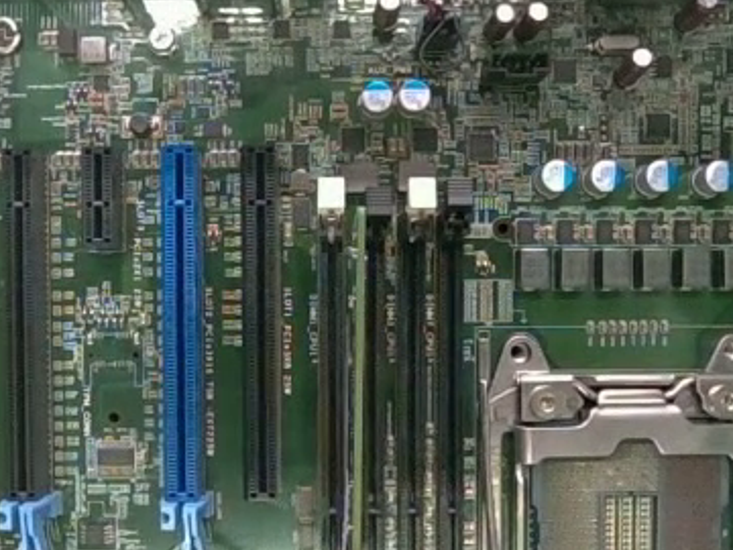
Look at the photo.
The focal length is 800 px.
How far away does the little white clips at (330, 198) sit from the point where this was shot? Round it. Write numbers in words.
Twenty centimetres.
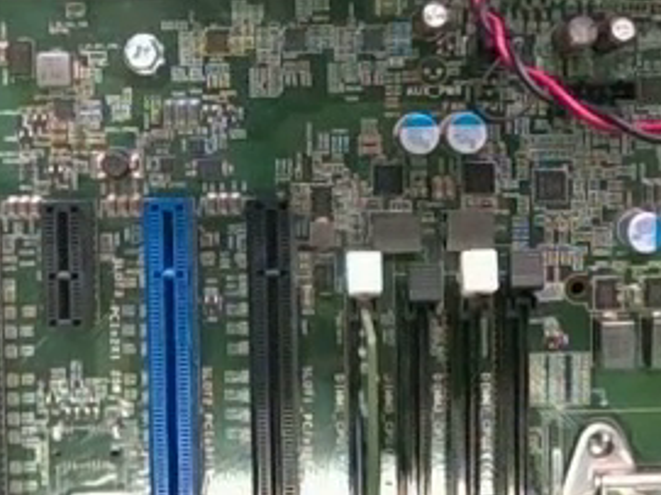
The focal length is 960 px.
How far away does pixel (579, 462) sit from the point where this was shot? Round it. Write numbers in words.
Twenty centimetres.
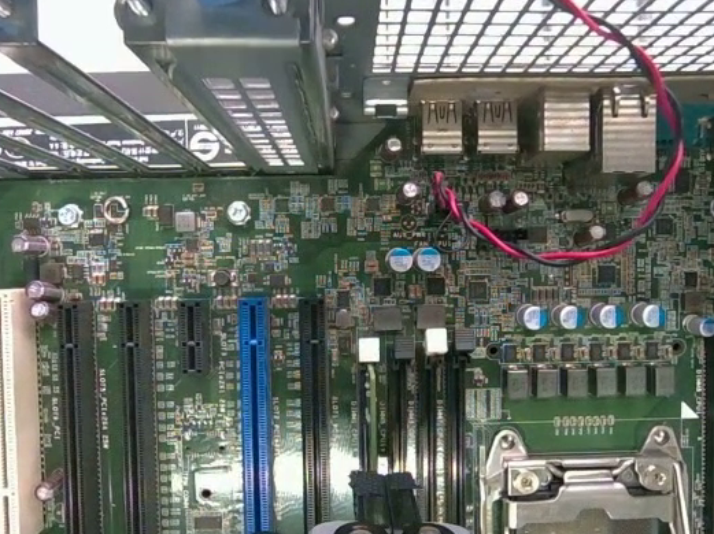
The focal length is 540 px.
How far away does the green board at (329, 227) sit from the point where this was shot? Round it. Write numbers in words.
Nineteen centimetres.
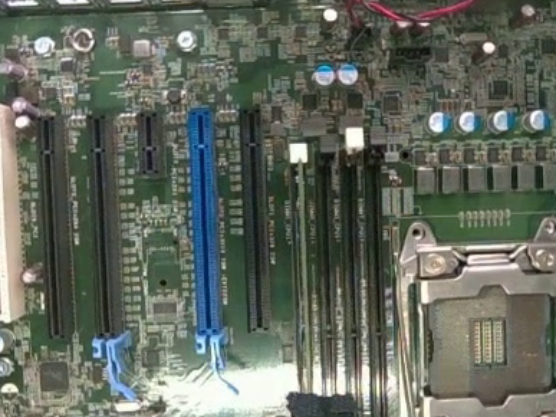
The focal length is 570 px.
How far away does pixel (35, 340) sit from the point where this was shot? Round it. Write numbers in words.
Twenty-four centimetres.
